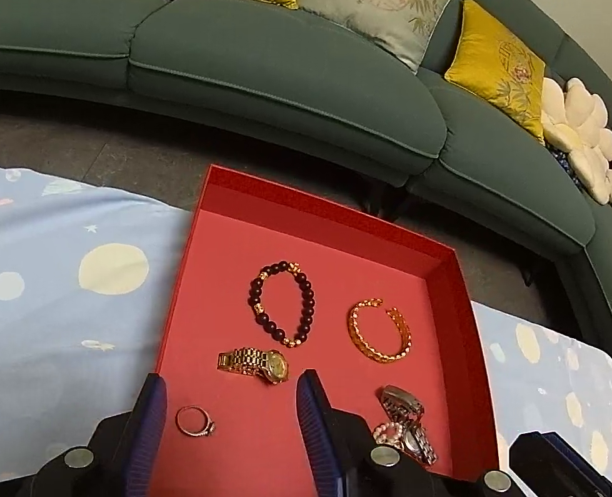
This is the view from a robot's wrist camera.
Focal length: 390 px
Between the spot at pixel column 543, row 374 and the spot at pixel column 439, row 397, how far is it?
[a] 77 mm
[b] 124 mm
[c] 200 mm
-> [c] 200 mm
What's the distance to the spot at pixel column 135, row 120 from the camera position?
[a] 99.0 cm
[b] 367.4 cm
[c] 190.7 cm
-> [a] 99.0 cm
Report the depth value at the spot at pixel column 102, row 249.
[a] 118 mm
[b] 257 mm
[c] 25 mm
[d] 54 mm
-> [b] 257 mm
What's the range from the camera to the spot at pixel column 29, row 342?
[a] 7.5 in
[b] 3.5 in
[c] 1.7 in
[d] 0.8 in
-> [a] 7.5 in
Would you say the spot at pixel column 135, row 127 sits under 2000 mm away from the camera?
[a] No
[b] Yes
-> [b] Yes
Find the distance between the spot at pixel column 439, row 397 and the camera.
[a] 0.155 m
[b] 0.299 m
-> [b] 0.299 m
